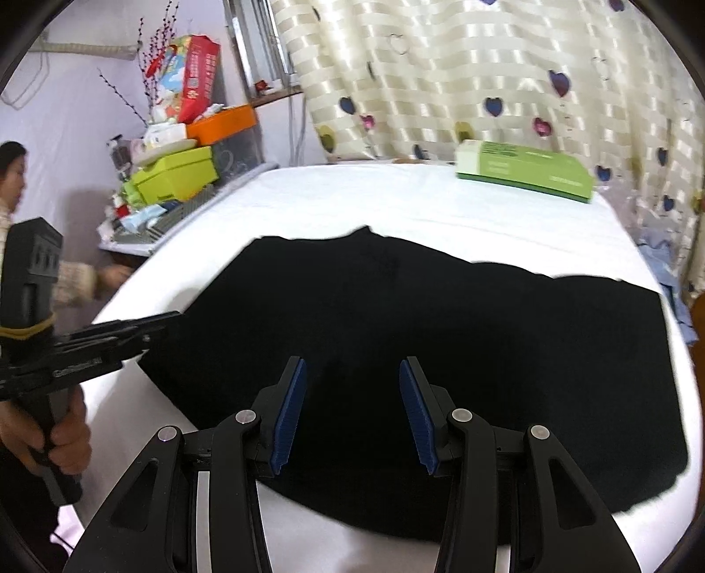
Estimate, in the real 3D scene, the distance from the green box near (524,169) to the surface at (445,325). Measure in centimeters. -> 33.2 centimeters
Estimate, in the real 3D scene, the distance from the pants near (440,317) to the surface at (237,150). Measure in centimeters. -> 77.2 centimeters
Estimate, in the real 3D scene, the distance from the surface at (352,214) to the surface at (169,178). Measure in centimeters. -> 49.2 centimeters
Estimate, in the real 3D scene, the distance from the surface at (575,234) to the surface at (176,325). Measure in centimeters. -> 41.4 centimeters
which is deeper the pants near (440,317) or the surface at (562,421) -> the pants near (440,317)
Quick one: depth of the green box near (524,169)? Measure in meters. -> 0.320 meters
